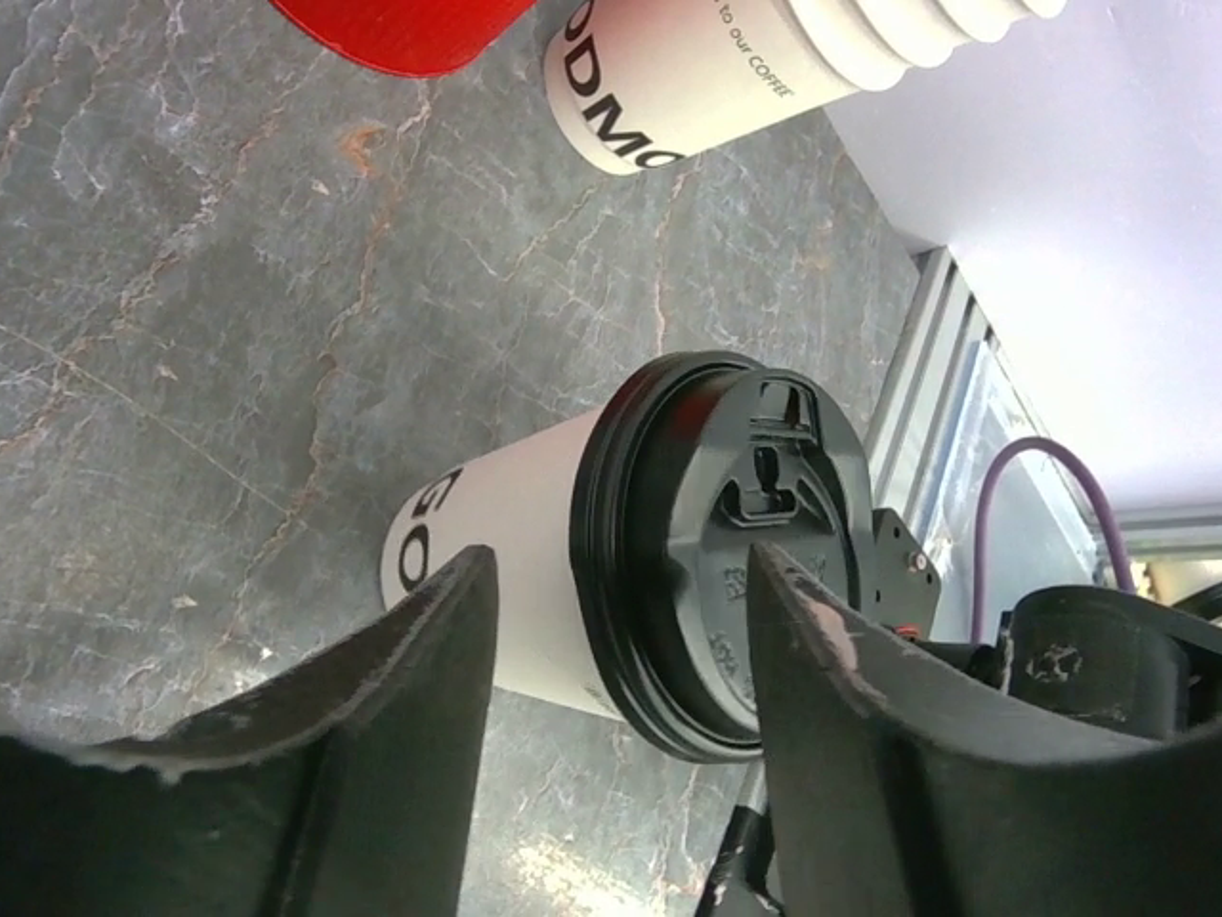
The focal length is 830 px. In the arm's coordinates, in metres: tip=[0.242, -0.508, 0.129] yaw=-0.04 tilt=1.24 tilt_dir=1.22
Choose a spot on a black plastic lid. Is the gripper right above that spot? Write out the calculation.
Black plastic lid: pixel (720, 469)
Spot straight below the gripper: (619, 563)
Gap right in the picture ~ 0.014 m
Gap up in the picture ~ 0.018 m
Picture right, in the arm's axes = (cos(yaw), sin(yaw)) = (cos(-0.04), sin(-0.04)) = (0.999, -0.040)
Picture up, in the arm's axes = (-sin(yaw), cos(yaw)) = (0.040, 0.999)
Move = gap right * picture right + gap up * picture up = 0.014 * (0.999, -0.040) + 0.018 * (0.040, 0.999) = (0.015, 0.017) m
Goal = tip + move = (0.242, -0.508) + (0.015, 0.017) = (0.257, -0.491) m
Distance to move = sqrt(0.015**2 + 0.017**2) = 0.023 m
Lined up (within 0.02 m)? 0.023 >= 0.02, so no
